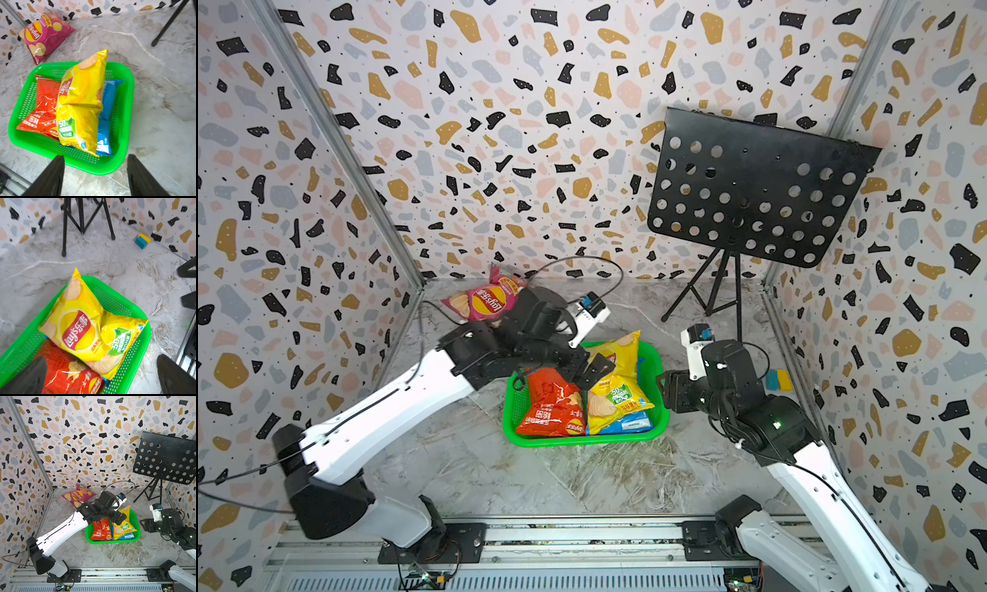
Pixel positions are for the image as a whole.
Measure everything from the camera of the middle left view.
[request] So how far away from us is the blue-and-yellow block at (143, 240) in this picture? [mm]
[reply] 499 millimetres
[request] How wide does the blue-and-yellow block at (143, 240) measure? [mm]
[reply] 58 millimetres
